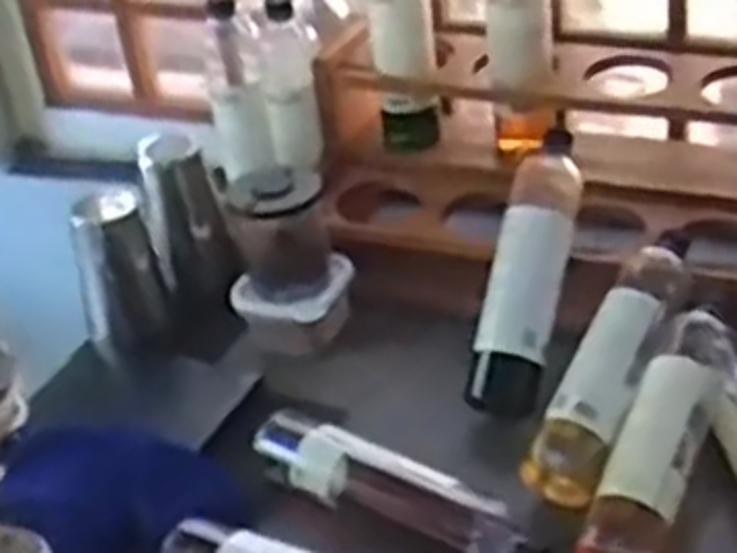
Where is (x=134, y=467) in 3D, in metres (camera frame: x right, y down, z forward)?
(-0.191, 0.158, 1.111)

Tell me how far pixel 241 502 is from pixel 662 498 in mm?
348

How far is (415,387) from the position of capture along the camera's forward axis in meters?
1.34

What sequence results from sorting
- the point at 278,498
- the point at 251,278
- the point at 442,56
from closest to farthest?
1. the point at 278,498
2. the point at 251,278
3. the point at 442,56

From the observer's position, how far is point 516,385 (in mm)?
1162

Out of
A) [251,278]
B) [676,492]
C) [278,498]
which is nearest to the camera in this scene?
[676,492]

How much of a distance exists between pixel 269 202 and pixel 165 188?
0.16m

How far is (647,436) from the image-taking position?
101.9 cm

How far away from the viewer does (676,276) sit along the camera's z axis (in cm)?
116.5

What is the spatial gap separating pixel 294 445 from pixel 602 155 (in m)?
0.52

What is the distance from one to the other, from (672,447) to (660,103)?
15.80 inches

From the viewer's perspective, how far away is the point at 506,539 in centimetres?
103.5

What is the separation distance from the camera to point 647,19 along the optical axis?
52.02 inches

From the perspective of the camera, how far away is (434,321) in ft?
4.42

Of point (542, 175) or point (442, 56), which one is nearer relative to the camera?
point (542, 175)

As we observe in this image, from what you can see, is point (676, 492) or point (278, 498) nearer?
point (676, 492)

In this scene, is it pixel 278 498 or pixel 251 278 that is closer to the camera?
pixel 278 498

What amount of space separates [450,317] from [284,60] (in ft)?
1.08

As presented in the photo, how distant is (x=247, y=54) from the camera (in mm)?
1464

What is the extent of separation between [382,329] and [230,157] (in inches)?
11.96

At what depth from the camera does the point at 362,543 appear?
1108 mm

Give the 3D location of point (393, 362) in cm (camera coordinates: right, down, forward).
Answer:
(2.6, 8.8, 133.7)

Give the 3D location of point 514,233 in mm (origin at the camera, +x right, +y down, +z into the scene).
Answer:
(133, -40, 1190)
